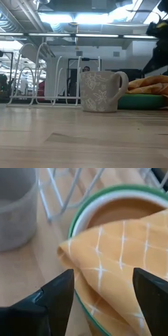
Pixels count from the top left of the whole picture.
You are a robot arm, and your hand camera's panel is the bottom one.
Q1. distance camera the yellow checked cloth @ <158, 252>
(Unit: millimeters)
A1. Roughly 194 mm.

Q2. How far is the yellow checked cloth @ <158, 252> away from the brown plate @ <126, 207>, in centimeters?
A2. About 9.7 cm, straight-line.

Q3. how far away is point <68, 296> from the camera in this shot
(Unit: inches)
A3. Around 3.4 in.

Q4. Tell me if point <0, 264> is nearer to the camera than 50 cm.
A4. Yes.

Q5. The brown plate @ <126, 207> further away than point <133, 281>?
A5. Yes.

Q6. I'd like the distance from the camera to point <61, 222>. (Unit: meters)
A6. The camera is 0.251 m from point <61, 222>.

